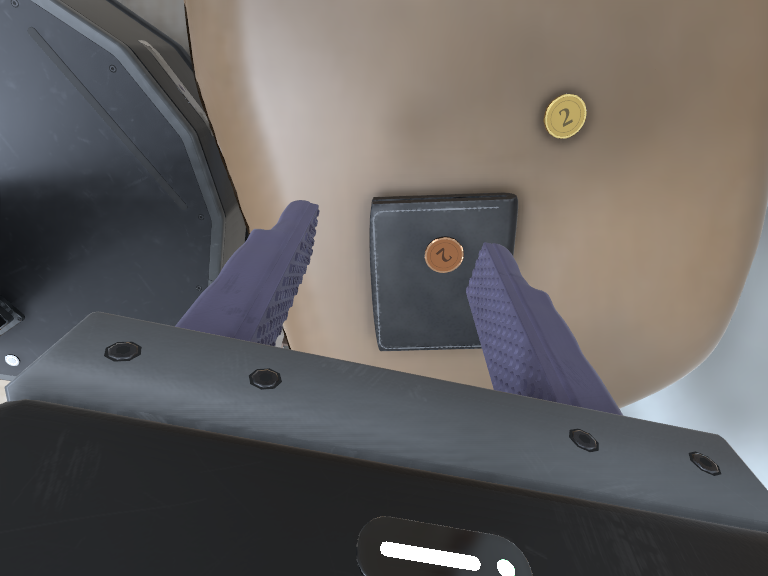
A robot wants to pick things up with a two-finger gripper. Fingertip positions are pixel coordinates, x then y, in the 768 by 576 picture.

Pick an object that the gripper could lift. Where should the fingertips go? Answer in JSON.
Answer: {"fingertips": [[543, 153], [583, 74]]}

